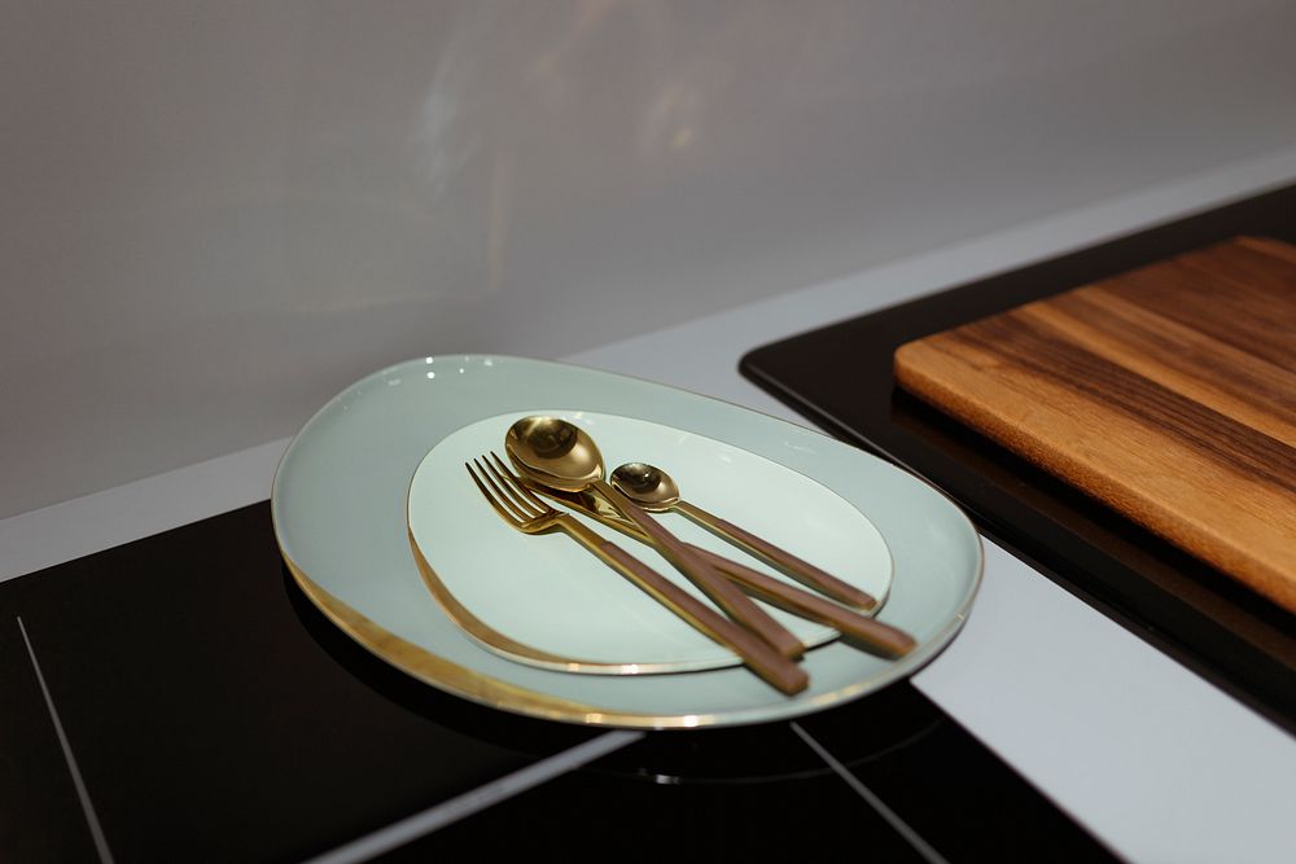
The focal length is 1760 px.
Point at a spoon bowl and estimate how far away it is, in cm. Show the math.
Position in the image: (555, 454)
Opposite edges: (508, 432), (603, 474)
Size in the image = √((603 - 508)² + (474 - 432)²) = 104 px
True size ≈ 4.4 cm
Distance = focal length × true size / size in the image = 1760 × 4.4 / 104 = 74.5 cm
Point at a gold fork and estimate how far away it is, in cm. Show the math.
Position in the image: (633, 570)
Opposite edges: (464, 464), (806, 684)
Size in the image = √((806 - 464)² + (684 - 464)²) = 407 px
True size ≈ 15.4 cm
Distance = focal length × true size / size in the image = 1760 × 15.4 / 407 = 66.6 cm
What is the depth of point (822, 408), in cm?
82.1
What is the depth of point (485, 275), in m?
0.84
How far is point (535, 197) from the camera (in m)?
0.84
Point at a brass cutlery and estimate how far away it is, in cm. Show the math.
Position in the image: (762, 586)
Opposite edges: (517, 481), (910, 648)
Size in the image = √((910 - 517)² + (648 - 481)²) = 427 px
True size ≈ 15.4 cm
Distance = focal length × true size / size in the image = 1760 × 15.4 / 427 = 63.5 cm
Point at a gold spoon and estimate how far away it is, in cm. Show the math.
Position in the image: (585, 473)
Opposite edges: (515, 424), (800, 654)
Size in the image = √((800 - 515)² + (654 - 424)²) = 366 px
True size ≈ 15.2 cm
Distance = focal length × true size / size in the image = 1760 × 15.2 / 366 = 73.1 cm
